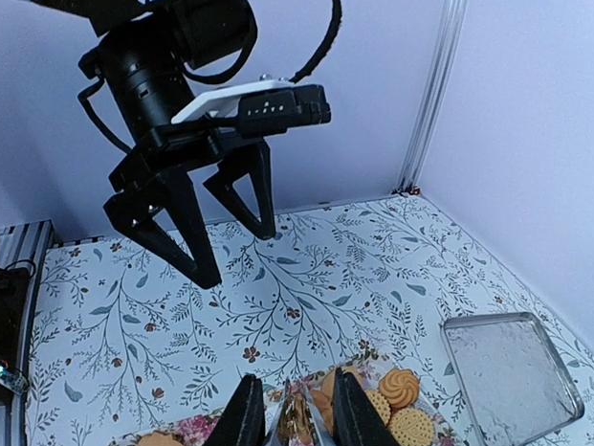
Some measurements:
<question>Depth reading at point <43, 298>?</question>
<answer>Estimated at 31.4 centimeters.</answer>
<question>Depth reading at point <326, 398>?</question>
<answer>Estimated at 26.7 centimeters.</answer>
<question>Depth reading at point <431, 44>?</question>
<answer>Estimated at 54.1 centimeters.</answer>
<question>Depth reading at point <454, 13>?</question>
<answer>Estimated at 49.7 centimeters.</answer>
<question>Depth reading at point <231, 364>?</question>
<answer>Estimated at 30.5 centimeters.</answer>
